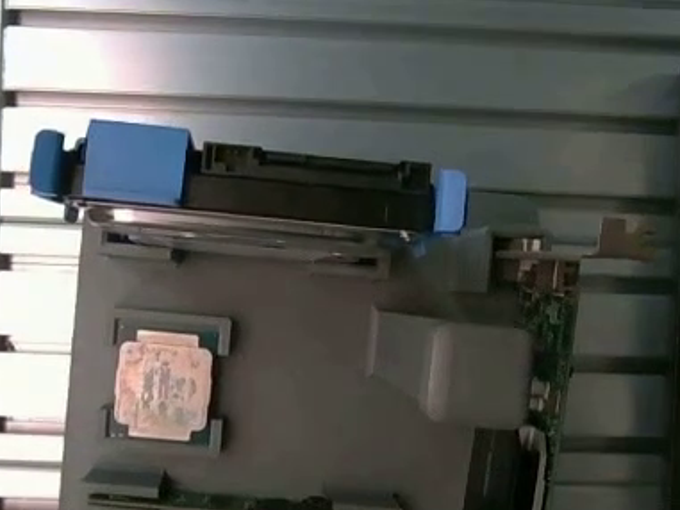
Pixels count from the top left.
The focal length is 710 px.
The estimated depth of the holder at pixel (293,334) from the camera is 334 mm.
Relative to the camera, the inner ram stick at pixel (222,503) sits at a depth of 314 mm.
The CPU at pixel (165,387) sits 312 mm from the camera.
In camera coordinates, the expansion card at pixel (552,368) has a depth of 277 mm.
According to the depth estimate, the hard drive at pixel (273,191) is 189 mm from the camera.
